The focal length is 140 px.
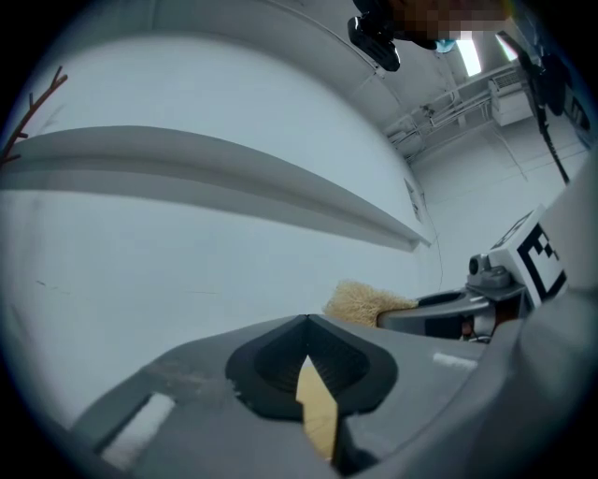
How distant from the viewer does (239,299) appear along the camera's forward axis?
41.7 cm

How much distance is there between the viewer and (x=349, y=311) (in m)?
0.142

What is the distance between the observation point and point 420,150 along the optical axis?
67.58 inches

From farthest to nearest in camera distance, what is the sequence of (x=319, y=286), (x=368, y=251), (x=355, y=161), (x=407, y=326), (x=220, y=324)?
(x=368, y=251), (x=355, y=161), (x=319, y=286), (x=220, y=324), (x=407, y=326)

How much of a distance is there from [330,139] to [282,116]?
10.54 inches

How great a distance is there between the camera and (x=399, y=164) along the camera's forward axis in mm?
1433

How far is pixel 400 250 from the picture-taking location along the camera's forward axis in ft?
3.822

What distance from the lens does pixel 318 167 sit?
507 millimetres

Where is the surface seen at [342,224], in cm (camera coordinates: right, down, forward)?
(22.2, -9.3, 75.1)

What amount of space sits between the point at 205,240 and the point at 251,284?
0.208m

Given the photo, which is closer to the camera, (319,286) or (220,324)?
(220,324)

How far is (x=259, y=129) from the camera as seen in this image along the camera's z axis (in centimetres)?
39.0

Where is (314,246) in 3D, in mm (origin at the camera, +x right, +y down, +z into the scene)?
(55, 20, 619)

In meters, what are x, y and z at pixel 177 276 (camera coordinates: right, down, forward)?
(-0.367, 0.101, 0.327)

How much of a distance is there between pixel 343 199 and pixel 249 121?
51.9cm

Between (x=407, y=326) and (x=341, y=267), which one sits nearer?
(x=407, y=326)

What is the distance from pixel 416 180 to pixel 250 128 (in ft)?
8.781

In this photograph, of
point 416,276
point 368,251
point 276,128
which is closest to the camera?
point 276,128

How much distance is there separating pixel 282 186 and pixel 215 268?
404 mm

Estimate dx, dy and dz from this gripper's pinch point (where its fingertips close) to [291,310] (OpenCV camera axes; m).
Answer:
(-0.047, 0.210, 0.401)

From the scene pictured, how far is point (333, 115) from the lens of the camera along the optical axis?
0.719 metres

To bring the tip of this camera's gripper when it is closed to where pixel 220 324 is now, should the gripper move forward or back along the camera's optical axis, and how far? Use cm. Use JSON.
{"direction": "forward", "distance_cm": 25.8}

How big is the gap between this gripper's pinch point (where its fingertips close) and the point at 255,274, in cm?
39.4

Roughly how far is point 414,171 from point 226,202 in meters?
2.863

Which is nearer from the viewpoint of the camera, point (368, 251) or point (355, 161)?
point (355, 161)

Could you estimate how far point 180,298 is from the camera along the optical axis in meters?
0.321

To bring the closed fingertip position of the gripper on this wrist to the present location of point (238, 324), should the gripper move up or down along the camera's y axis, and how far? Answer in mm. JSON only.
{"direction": "down", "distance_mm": 215}
